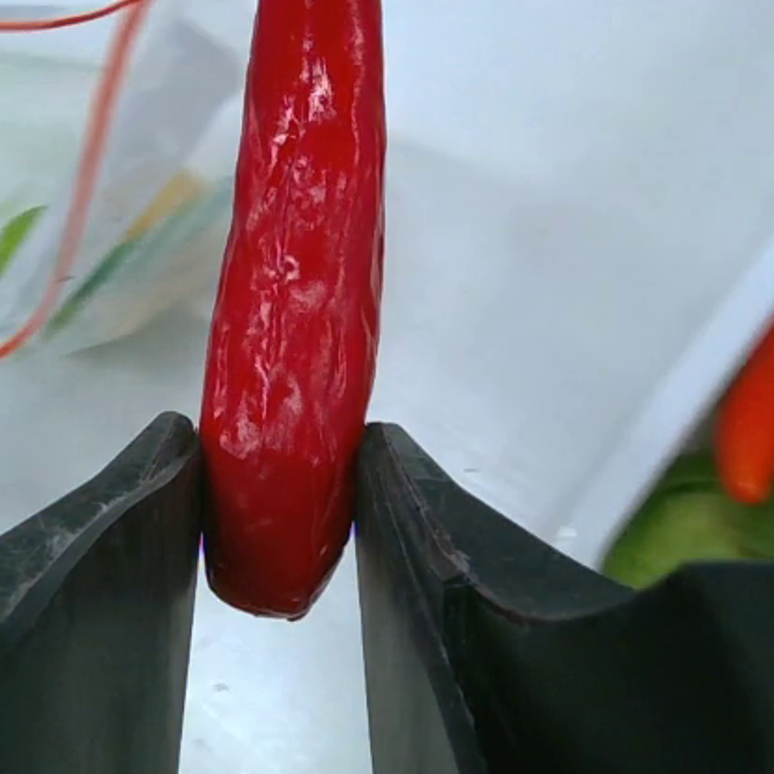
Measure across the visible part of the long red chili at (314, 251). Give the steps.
Actual span ≈ 2.6 cm
Edge pixels: (229, 241), (383, 260)
Span in pixels = sqrt((383 - 229)^2 + (260 - 241)^2) = 155 px
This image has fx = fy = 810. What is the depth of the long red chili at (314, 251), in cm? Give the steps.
Distance from the camera = focal length * actual span / span in pixels = 810 * 2.6 / 155 = 13.6 cm
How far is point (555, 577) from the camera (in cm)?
7.4
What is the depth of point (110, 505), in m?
0.096
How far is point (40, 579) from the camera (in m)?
0.073
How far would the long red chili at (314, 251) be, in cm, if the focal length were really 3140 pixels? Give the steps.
Distance from the camera = focal length * actual span / span in pixels = 3140 * 2.6 / 155 = 52.7 cm
